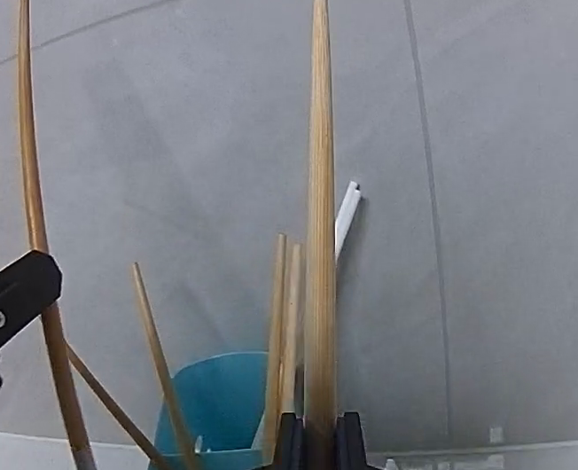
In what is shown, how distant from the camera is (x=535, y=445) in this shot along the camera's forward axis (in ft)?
1.154

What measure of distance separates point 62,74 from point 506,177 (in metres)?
0.232

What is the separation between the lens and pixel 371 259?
0.961 feet

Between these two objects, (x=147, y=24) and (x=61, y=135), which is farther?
(x=61, y=135)

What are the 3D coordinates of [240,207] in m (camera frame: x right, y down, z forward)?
(-0.026, -0.015, 0.290)

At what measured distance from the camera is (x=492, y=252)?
0.275 meters

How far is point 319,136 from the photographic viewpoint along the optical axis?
5.99 inches

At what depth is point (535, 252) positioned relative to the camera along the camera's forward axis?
0.881 ft

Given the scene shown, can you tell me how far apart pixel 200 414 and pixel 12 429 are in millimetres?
290

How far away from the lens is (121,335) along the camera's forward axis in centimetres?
36.5

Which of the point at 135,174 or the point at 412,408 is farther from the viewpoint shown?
the point at 412,408

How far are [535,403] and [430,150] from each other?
0.197m

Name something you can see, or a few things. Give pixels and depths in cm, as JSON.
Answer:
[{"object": "pale chopstick", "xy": [322, 215], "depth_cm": 14.2}, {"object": "blue plastic slotted holder", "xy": [214, 403], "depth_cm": 33.4}]

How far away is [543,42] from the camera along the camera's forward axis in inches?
8.32

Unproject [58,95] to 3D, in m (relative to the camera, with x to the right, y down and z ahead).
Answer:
(-0.124, -0.078, 0.272)

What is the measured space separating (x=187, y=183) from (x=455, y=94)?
0.144 metres

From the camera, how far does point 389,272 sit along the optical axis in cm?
29.4

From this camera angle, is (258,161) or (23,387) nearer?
(258,161)
